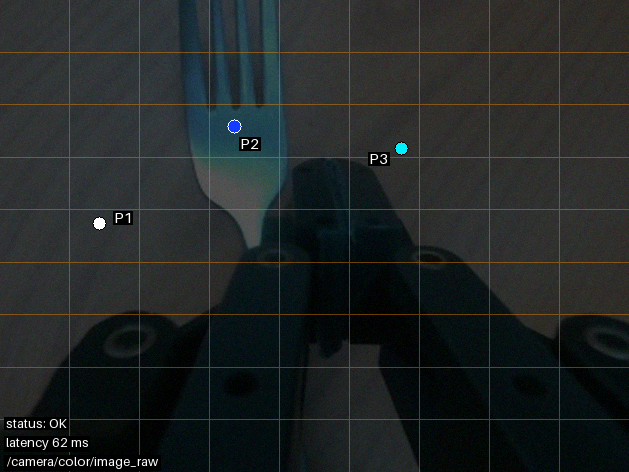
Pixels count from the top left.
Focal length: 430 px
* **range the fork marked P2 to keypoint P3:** 4.5 cm
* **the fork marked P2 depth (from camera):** 10.5 cm
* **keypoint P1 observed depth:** 9.6 cm
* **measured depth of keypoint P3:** 11.7 cm
